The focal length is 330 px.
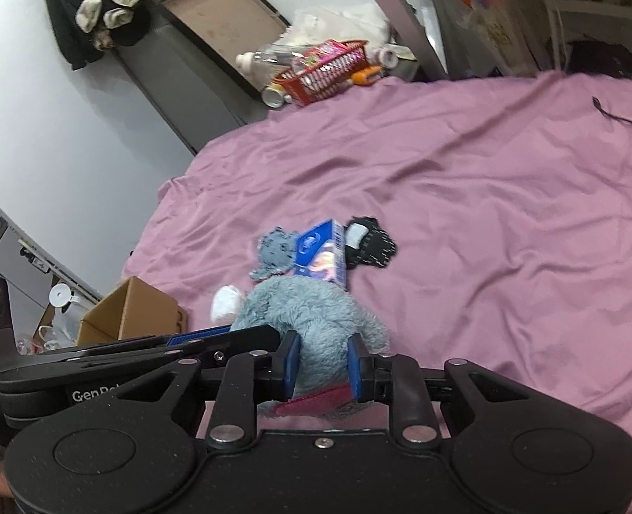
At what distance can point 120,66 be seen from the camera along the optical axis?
3.959 ft

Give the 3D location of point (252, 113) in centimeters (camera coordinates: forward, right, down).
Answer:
(78.3, -16.5, -37.2)

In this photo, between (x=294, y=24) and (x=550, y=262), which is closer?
(x=550, y=262)

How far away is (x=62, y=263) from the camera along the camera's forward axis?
1.12m

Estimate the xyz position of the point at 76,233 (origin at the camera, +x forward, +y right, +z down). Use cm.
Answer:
(116.6, -105.6, -10.4)

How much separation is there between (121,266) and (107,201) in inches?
12.20

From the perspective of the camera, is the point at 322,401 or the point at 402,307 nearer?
the point at 322,401

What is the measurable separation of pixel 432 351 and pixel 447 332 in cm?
1.8

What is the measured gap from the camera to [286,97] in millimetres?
750

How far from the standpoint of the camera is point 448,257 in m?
0.26

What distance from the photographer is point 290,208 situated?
0.41m

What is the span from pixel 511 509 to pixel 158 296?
39.7cm

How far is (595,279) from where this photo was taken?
0.595 feet

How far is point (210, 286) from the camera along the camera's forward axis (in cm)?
40.3

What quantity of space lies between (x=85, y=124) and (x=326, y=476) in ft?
5.38

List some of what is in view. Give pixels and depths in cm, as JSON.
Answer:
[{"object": "open cardboard box", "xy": [131, 311], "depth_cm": 31.2}]

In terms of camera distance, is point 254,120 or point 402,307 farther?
point 254,120

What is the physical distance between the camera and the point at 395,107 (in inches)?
16.78
